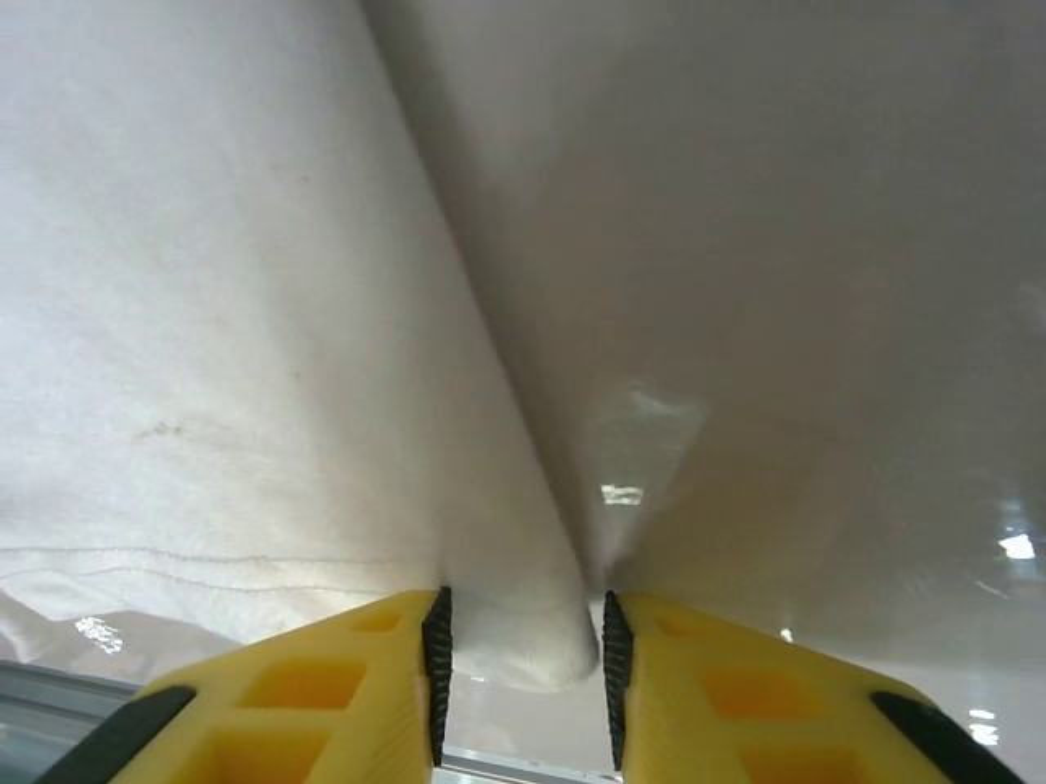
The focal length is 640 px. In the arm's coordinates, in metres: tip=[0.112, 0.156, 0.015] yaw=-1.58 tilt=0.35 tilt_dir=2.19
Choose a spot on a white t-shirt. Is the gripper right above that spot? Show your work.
White t-shirt: pixel (214, 327)
Going straight down, the gripper lands at: (533, 607)
Gap right in the image ≈ -0.042 m
Gap up in the image ≈ 0.042 m
Image right, in the arm's axes = (cos(yaw), sin(yaw)) = (cos(-1.58), sin(-1.58)) = (-0.009, -1.000)
Image up, in the arm's axes = (-sin(yaw), cos(yaw)) = (1.000, -0.009)
Move = gap right * image right + gap up * image up = -0.042 * (-0.009, -1.000) + 0.042 * (1.000, -0.009) = (0.042, 0.042) m
Goal = tip + move = (0.112, 0.156) + (0.042, 0.042) = (0.154, 0.198) m
Distance to move = sqrt(0.042^2 + 0.042^2) = 0.059 m
Lined up (within 0.02 m)? 0.059 >= 0.02, so no
